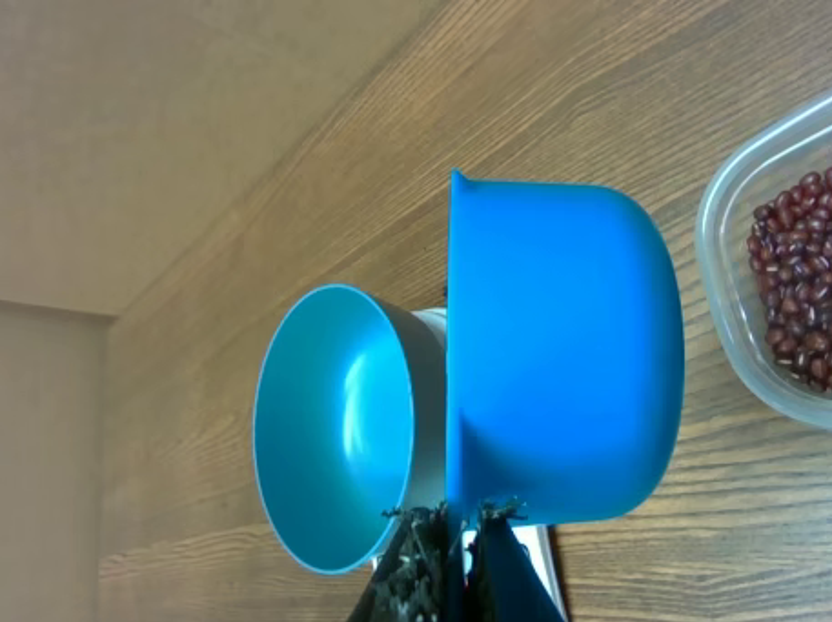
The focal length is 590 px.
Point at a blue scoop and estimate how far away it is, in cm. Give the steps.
Pixel: (563, 291)
Edge pixels: (448, 347), (683, 351)
Apparent size = √((683 − 448)² + (351 − 347)²) = 235 px
Actual size ≈ 4.1 cm
Depth = focal length × actual size ÷ apparent size = 590 × 4.1 ÷ 235 = 10.3 cm
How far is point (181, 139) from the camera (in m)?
0.59
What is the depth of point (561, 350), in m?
0.10
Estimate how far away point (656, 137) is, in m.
0.33
